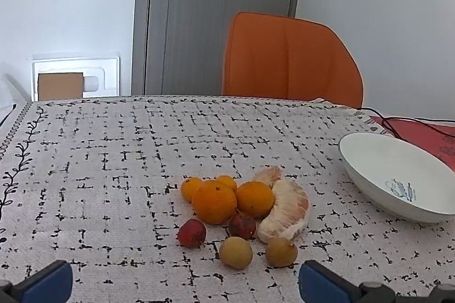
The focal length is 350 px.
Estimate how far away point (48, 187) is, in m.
0.340
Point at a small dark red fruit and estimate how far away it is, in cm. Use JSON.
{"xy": [191, 235], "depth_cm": 28.7}
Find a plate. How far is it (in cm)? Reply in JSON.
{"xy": [399, 176], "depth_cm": 43.1}
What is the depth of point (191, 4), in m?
1.596
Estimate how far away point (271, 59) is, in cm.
87.7
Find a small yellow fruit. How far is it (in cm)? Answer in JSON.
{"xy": [235, 251], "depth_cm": 27.1}
